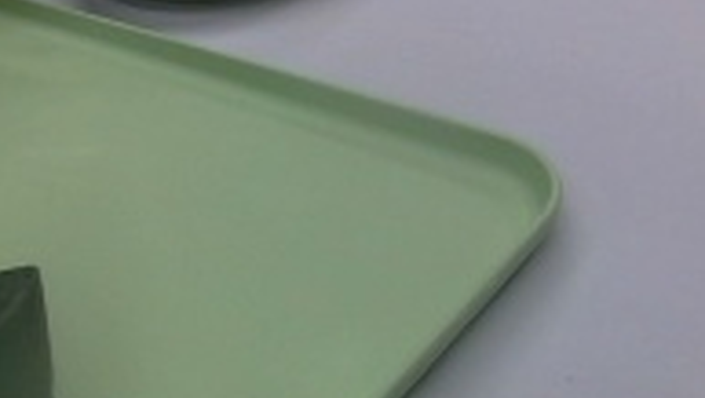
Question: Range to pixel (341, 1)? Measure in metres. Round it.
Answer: about 0.41 m

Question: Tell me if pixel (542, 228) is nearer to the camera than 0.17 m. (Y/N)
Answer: N

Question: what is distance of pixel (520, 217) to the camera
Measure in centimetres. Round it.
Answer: about 24 cm

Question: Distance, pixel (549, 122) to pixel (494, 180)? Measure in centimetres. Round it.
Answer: about 5 cm

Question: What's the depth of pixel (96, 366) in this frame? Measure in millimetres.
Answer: about 210 mm

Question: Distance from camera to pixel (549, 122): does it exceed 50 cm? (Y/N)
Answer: N

